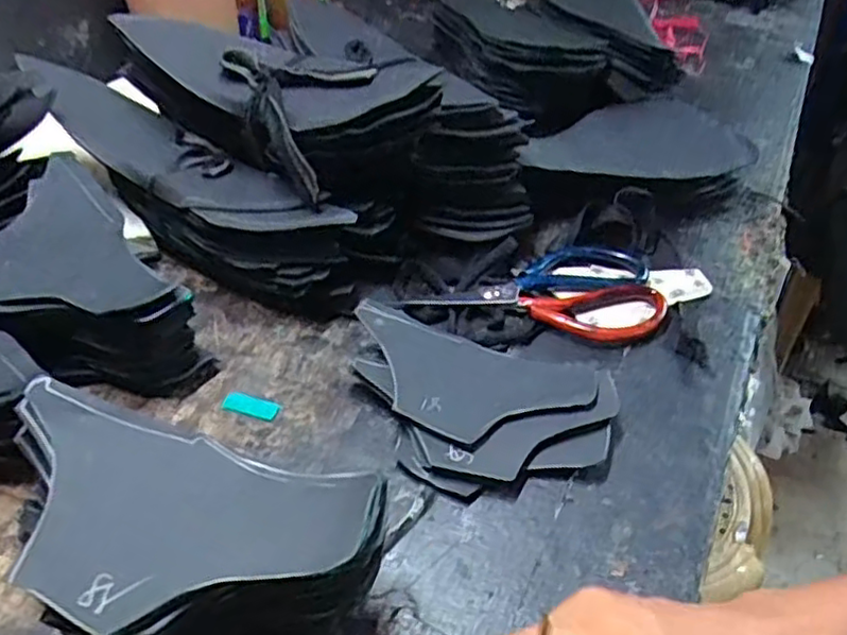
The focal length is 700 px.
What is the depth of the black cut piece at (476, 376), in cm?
41.0
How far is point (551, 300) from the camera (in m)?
0.488
